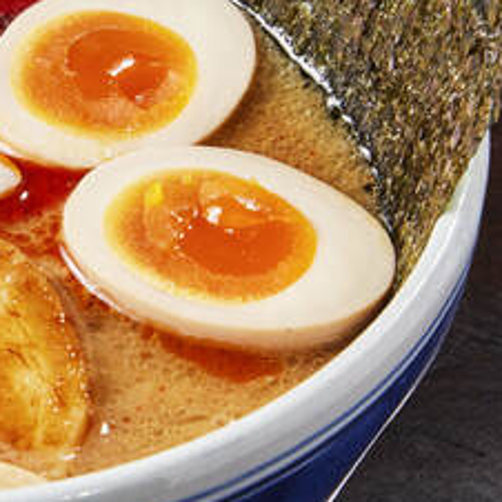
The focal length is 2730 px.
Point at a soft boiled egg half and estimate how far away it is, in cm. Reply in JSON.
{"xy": [227, 249], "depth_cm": 48.7}
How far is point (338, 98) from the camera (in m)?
0.531
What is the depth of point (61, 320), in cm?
47.8
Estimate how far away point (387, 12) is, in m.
0.505
